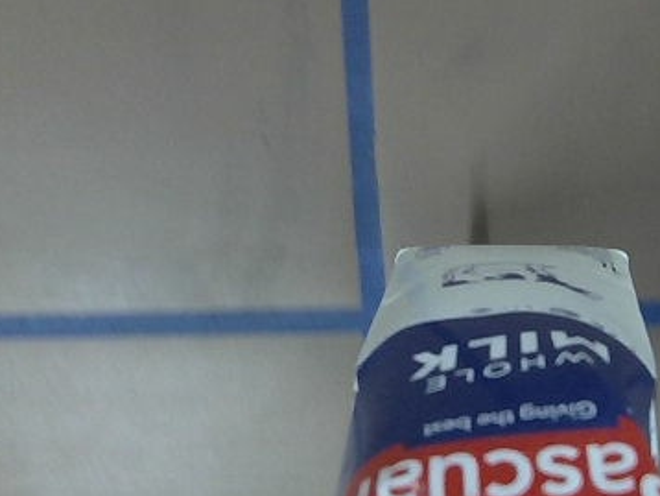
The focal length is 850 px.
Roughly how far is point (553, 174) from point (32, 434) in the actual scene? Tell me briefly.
About 23.7 centimeters, straight-line.
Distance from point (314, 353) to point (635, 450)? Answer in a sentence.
That's roughly 22.2 centimeters.
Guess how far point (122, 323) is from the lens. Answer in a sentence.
I'd say 35.1 centimeters.
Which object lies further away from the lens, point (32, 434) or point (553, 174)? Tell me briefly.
Point (32, 434).
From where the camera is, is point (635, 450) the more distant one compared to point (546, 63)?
Nope.
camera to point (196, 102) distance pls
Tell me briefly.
Maybe 33.2 centimeters.
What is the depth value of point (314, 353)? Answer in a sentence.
The camera is 34.0 centimeters from point (314, 353).
